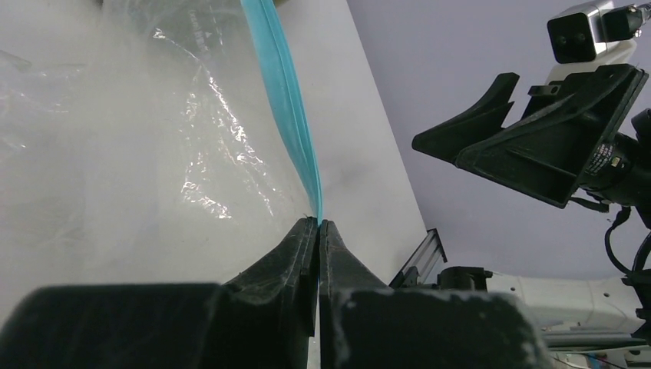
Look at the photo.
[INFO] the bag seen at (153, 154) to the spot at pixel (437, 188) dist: 69cm
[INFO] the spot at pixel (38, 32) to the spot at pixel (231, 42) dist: 21cm
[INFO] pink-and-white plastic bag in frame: No
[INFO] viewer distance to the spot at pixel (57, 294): 3cm
